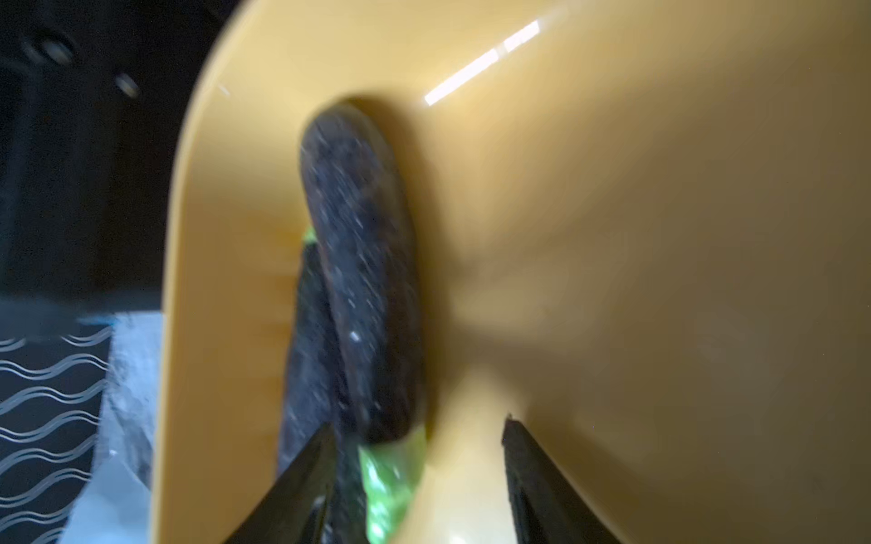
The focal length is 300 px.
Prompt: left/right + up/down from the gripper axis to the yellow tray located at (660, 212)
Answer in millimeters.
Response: Right: 67 mm; up: 62 mm

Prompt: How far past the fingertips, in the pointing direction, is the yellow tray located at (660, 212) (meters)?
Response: 0.021 m

